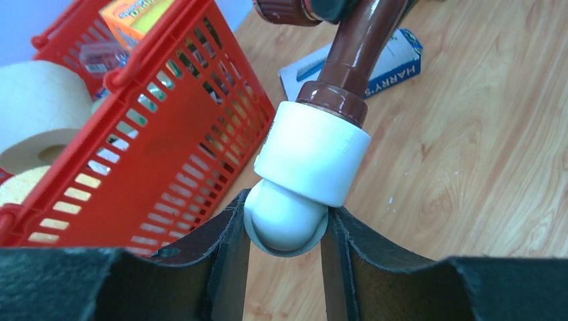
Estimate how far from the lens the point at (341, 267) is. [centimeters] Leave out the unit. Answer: 8.9
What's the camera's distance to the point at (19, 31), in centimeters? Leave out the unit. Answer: 43.5
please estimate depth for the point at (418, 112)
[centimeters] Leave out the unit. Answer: 37.9
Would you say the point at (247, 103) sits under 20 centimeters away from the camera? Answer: Nope
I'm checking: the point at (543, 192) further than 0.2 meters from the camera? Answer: Yep
